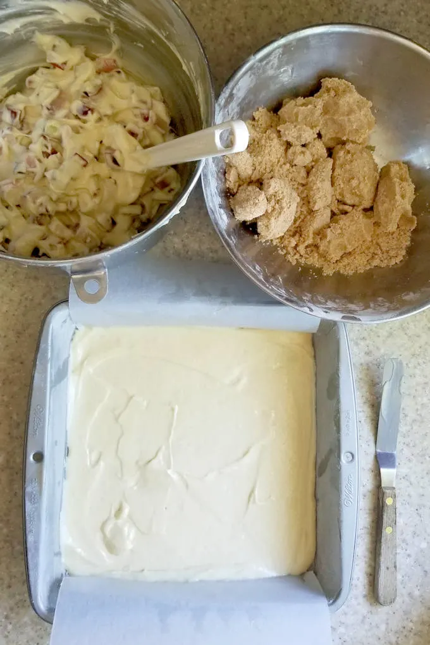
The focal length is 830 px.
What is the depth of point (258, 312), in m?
0.70
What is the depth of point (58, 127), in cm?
65.0
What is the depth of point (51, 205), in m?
0.65
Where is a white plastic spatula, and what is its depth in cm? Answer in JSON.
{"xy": [191, 147], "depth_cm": 57.3}
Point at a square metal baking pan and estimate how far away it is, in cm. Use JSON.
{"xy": [54, 462], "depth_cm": 68.3}
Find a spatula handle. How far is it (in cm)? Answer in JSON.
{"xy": [386, 548], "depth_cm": 72.1}
